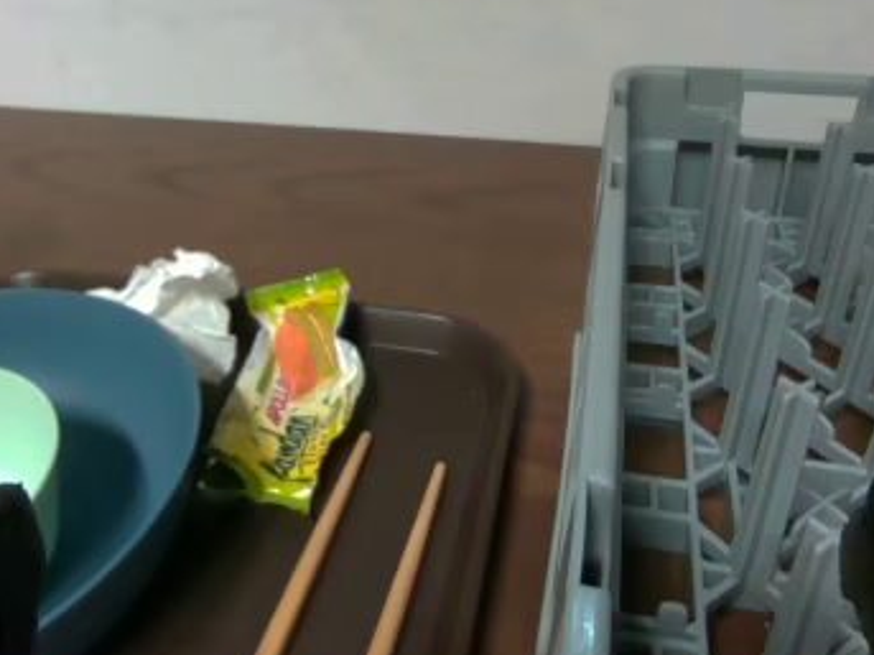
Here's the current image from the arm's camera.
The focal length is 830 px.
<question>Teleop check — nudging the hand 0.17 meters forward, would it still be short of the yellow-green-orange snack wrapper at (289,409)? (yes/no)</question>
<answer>yes</answer>
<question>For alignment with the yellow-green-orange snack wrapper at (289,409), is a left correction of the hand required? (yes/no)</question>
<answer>yes</answer>
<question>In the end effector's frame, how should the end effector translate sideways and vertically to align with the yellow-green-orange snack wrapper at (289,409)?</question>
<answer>0.061 meters to the left / 0.136 meters down</answer>
